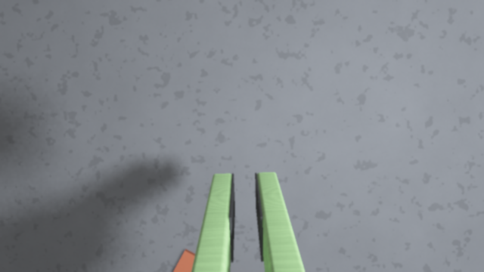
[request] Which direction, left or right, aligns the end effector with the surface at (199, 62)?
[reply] Left!
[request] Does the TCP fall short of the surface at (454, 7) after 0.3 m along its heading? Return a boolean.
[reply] false
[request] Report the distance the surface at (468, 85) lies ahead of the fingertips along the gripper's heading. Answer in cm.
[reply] Looks like 12.7 cm.
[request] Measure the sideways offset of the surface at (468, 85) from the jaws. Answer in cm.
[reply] Just about 19.2 cm to the right.
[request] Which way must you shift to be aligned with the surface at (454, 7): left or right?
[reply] The surface at (454, 7)? right.
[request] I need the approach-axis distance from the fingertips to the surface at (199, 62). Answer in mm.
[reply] Estimated 137 mm.
